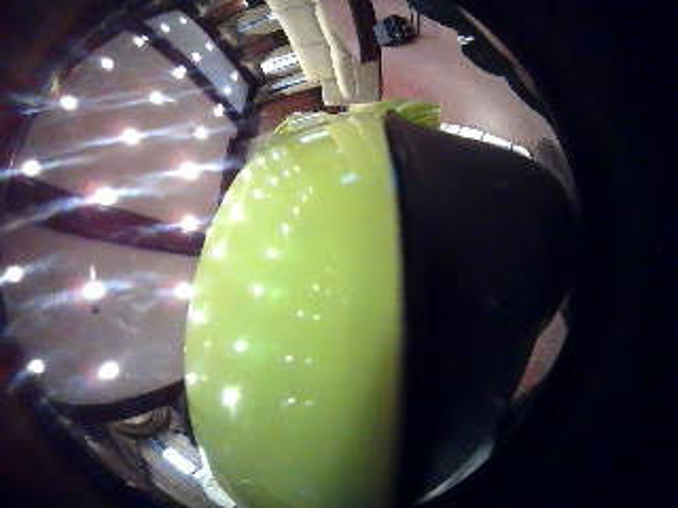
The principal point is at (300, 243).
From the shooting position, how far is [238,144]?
4.701m

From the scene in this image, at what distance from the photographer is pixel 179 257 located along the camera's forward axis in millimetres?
3267

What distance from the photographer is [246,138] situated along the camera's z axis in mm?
4679
